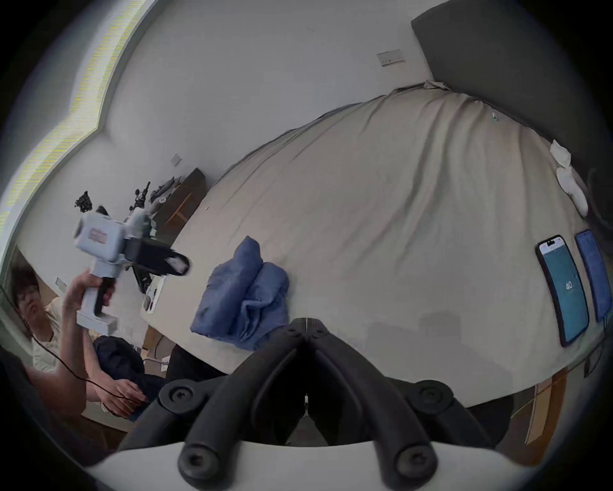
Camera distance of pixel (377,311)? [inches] It's about 8.7 inches away.
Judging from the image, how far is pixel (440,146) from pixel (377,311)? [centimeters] Around 43.6 centimeters.
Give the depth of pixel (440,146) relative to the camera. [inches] Close to 13.2 inches.
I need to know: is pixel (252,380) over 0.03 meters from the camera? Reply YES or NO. YES.
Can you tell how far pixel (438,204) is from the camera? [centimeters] It's 26.1 centimeters away.
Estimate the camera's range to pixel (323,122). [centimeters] About 97.1 centimeters from the camera.
